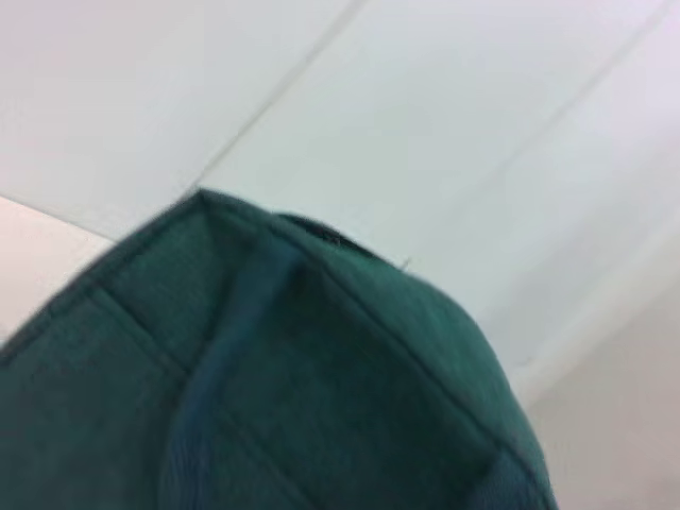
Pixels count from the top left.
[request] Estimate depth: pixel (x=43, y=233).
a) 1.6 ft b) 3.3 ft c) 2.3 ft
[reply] a
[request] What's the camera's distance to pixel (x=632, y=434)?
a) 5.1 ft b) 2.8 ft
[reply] a
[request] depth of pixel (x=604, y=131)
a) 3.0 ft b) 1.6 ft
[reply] a
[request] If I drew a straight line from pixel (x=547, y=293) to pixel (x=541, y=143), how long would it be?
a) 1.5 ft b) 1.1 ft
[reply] a
